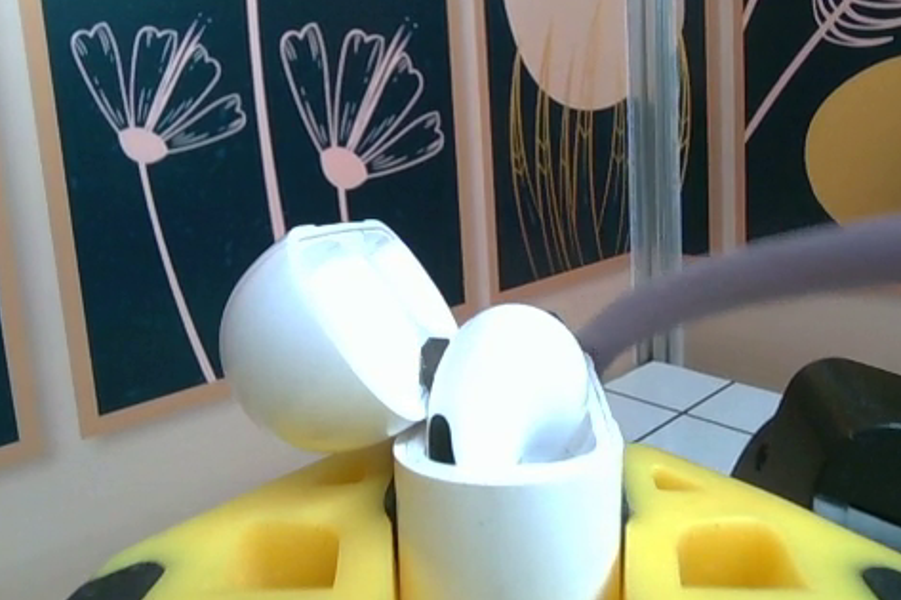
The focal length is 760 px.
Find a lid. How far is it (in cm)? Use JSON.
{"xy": [322, 338], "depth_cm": 7.0}
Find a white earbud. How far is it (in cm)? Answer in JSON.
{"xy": [515, 385], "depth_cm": 7.2}
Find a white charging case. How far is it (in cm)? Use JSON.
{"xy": [505, 557], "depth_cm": 6.2}
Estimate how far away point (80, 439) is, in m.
0.458
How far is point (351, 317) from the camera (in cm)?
7.3
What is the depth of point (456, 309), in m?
0.669
